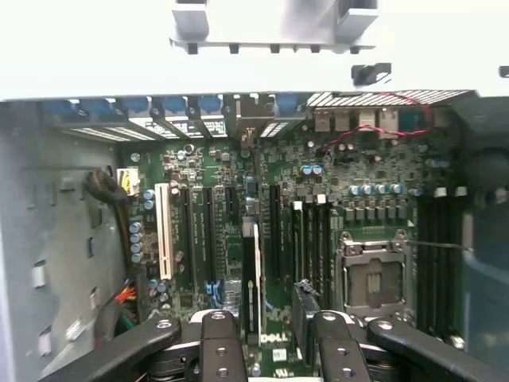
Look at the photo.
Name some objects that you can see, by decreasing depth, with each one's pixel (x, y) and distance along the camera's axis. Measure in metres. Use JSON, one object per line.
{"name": "black memory slot", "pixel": [433, 226], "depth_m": 0.304}
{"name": "black memory slot", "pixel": [424, 213], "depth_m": 0.303}
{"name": "black memory slot", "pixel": [324, 264], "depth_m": 0.299}
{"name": "black memory slot", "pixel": [306, 246], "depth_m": 0.296}
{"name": "green computer motherboard", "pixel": [218, 223], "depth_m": 0.294}
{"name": "black memory slot", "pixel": [209, 231], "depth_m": 0.292}
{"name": "black memory slot", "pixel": [274, 195], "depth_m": 0.288}
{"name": "black memory slot", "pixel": [187, 223], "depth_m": 0.284}
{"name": "black memory slot", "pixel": [297, 216], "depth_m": 0.282}
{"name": "white PCI slot", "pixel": [164, 227], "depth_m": 0.279}
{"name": "red wire", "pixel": [425, 109], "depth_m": 0.276}
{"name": "black cable bundle", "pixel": [102, 187], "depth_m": 0.224}

